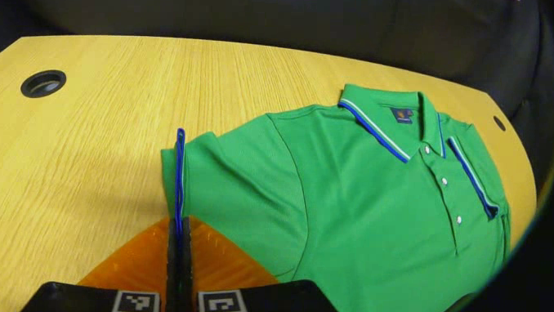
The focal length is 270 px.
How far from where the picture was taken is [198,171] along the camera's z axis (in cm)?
17.2

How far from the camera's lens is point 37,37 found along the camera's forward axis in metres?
0.225

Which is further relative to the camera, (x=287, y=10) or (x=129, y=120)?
(x=287, y=10)

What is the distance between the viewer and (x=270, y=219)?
0.162m

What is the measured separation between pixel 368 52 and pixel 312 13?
0.135 metres

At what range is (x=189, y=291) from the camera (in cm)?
8.0

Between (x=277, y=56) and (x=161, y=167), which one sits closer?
(x=161, y=167)

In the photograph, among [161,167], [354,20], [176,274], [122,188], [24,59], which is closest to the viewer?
[176,274]

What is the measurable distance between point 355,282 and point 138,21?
0.404 metres

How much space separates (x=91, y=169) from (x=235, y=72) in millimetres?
197

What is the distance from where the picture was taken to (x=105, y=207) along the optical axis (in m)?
0.131

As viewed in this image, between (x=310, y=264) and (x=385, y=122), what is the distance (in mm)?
186

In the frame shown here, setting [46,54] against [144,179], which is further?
[46,54]

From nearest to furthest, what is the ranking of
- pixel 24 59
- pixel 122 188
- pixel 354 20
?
pixel 122 188
pixel 24 59
pixel 354 20

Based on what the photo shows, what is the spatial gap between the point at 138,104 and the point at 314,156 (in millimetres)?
159

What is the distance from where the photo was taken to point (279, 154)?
0.661ft

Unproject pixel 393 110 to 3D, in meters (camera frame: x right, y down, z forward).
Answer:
(0.148, -0.054, 0.298)

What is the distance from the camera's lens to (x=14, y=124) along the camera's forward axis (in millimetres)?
136

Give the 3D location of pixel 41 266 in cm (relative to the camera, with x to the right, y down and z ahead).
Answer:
(-11.7, 8.1, 8.9)

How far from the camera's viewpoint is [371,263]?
0.153m

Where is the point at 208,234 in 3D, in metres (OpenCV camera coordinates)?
(-0.033, 0.047, 0.129)

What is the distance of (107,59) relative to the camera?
235mm

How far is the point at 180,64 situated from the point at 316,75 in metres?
0.170
